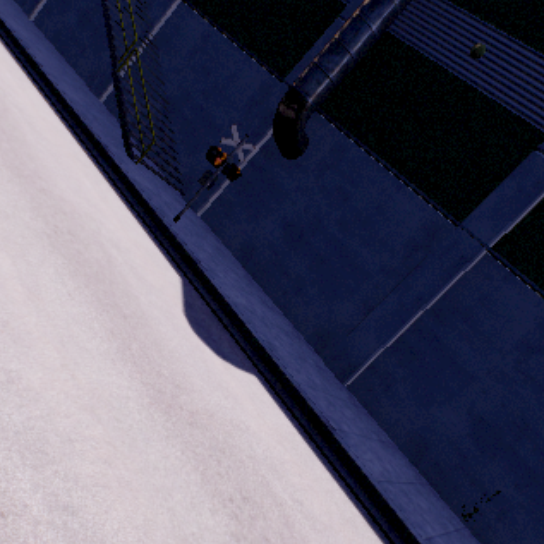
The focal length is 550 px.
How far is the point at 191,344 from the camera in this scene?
28.3 ft

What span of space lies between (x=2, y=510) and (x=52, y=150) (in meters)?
10.0

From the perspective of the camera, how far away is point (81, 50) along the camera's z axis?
25.6 meters

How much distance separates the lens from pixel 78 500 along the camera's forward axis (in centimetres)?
383

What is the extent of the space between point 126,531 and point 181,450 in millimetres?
1663

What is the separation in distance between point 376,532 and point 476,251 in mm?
8186

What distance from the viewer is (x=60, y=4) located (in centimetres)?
2756

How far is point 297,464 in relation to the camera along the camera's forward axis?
7.79m

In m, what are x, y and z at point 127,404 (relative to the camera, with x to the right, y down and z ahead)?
(-1.49, 1.39, 5.56)

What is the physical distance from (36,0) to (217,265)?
20.8 m

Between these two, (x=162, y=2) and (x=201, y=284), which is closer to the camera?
(x=201, y=284)

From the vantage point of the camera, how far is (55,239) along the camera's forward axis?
26.0 ft

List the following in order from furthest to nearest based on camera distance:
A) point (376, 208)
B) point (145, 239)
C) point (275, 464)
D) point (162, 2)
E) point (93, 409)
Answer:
point (162, 2)
point (376, 208)
point (145, 239)
point (275, 464)
point (93, 409)

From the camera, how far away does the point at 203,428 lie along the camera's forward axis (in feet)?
21.1

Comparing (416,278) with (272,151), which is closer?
(416,278)

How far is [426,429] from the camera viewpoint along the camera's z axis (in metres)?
13.0

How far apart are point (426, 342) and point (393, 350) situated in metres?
0.86

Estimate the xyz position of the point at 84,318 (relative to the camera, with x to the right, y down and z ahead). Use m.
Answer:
(-2.20, 0.59, 6.51)

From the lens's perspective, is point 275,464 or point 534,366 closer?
point 275,464

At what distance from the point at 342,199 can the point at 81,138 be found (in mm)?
7272

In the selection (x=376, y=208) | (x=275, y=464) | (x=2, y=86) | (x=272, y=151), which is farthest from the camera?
(x=272, y=151)

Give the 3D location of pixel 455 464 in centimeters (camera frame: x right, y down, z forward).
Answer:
(437, 459, 1239)

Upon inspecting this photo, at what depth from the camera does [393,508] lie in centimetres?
855
